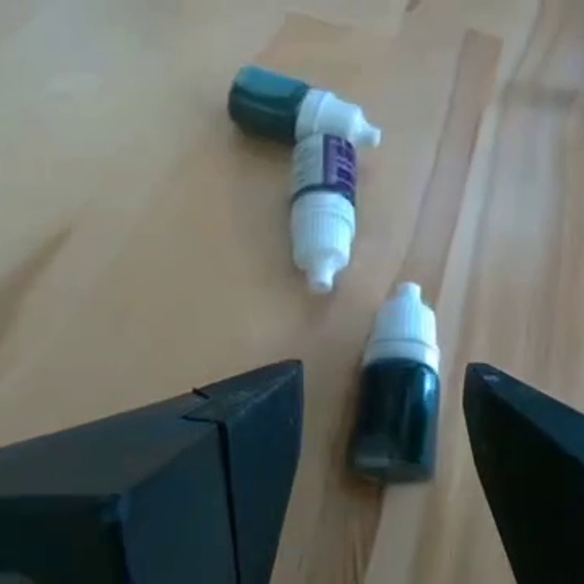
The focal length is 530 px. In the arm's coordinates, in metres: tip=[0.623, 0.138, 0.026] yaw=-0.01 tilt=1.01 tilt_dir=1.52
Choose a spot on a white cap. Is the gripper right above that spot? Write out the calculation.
White cap: pixel (403, 333)
Going straight down, the gripper lands at: (388, 390)
Error right in the picture ≈ 0.004 m
Error up in the picture ≈ 0.014 m
Picture right, in the arm's axes = (cos(yaw), sin(yaw)) = (cos(-0.01), sin(-0.01)) = (1.000, -0.010)
Picture up, in the arm's axes = (-sin(yaw), cos(yaw)) = (0.010, 1.000)
Move = error right × picture right + error up × picture up = 0.004 × (1.000, -0.010) + 0.014 × (0.010, 1.000) = (0.004, 0.014) m
Goal = tip + move = (0.623, 0.138) + (0.004, 0.014) = (0.627, 0.152) m
Distance to move = √(0.004² + 0.014²) = 0.015 m
Lined up (within 0.02 m)? 0.015 < 0.02, so yes
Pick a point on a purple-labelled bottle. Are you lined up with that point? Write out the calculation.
Purple-labelled bottle: pixel (330, 185)
Going straight down, the gripper lands at: (388, 390)
Error right in the picture ≈ -0.015 m
Error up in the picture ≈ 0.056 m
Picture right, in the arm's axes = (cos(yaw), sin(yaw)) = (cos(-0.01), sin(-0.01)) = (1.000, -0.010)
Picture up, in the arm's axes = (-sin(yaw), cos(yaw)) = (0.010, 1.000)
Move = error right × picture right + error up × picture up = -0.015 × (1.000, -0.010) + 0.056 × (0.010, 1.000) = (-0.014, 0.056) m
Goal = tip + move = (0.623, 0.138) + (-0.014, 0.056) = (0.609, 0.194) m
Distance to move = √((-0.014)² + 0.056²) = 0.058 m
Lined up (within 0.02 m)? 0.058 ≥ 0.02, so no
